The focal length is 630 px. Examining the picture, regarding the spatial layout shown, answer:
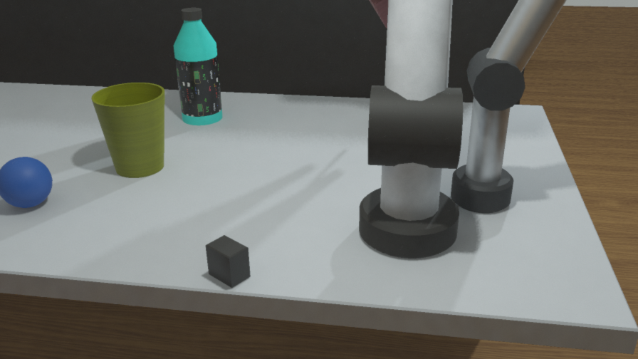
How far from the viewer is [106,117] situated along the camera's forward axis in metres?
0.78

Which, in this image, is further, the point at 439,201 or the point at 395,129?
the point at 439,201

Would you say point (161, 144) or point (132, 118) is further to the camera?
point (161, 144)

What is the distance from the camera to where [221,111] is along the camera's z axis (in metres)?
1.01

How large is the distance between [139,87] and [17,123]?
11.41 inches

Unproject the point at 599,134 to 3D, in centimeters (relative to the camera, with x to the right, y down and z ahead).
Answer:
(121.7, -19.3, 271.6)

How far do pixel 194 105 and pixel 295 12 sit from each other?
0.46 meters

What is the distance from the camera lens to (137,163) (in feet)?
2.68

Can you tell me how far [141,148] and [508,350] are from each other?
44.01 inches

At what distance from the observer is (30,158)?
750 mm

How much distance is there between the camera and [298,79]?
1.40 metres

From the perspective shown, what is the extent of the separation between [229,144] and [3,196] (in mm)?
311

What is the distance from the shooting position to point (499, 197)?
2.381ft

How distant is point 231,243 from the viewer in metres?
0.62

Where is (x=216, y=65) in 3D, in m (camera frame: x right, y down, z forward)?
(-0.158, -0.176, 0.970)

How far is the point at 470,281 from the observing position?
2.036ft

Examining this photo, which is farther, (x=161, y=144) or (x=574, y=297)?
(x=161, y=144)
